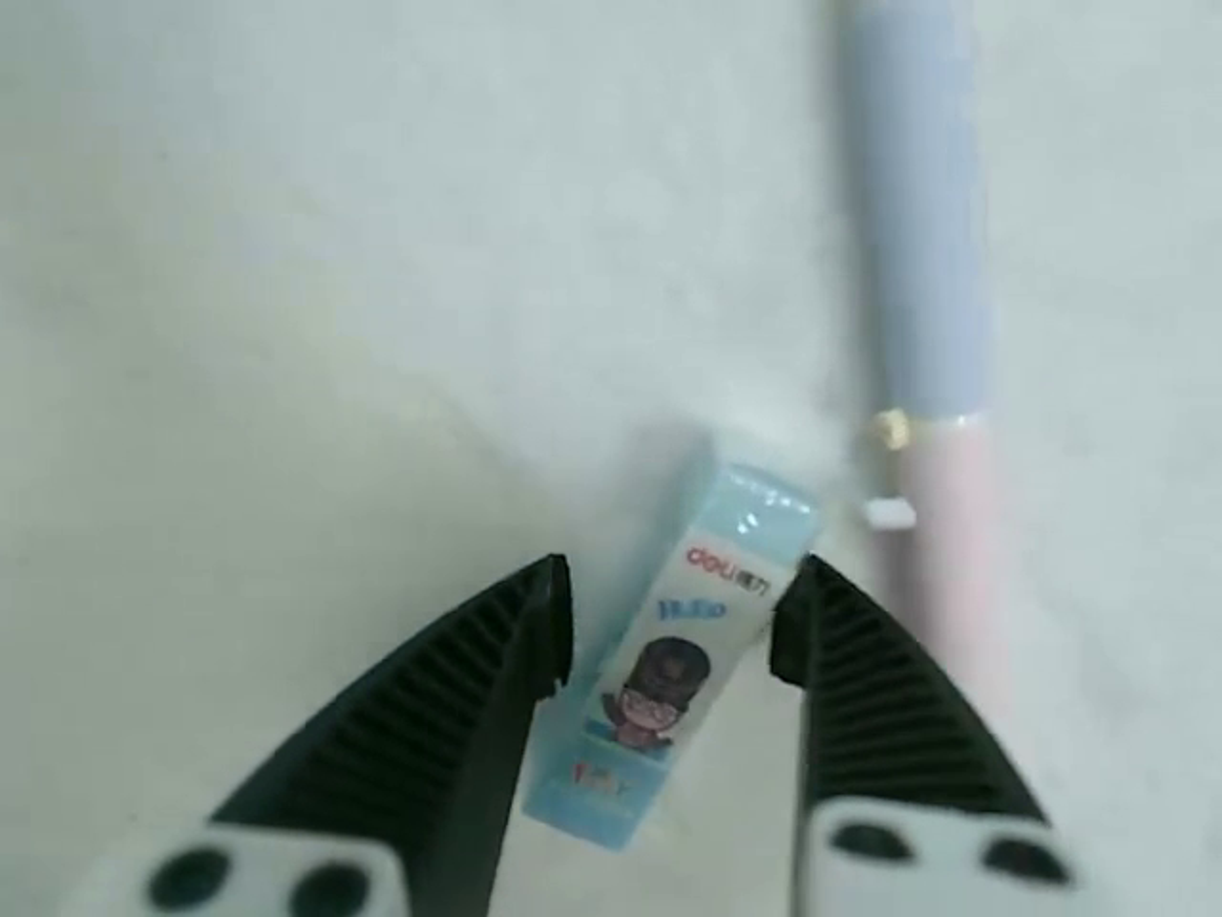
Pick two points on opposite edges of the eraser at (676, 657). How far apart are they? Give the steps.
True size ≈ 1.6 cm
Edge pixels: (627, 632), (724, 682)
Size in the image = √((724 - 627)² + (682 - 632)²) = 109 px
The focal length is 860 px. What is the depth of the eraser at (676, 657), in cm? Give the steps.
Distance from the camera = focal length · true size / size in the image = 860 · 1.6 / 109 = 12.6 cm
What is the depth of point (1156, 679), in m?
0.137
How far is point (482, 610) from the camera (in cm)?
11.5
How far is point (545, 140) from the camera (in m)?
0.117
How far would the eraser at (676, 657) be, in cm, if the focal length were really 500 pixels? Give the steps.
Distance from the camera = focal length · true size / size in the image = 500 · 1.6 / 109 = 7.3 cm
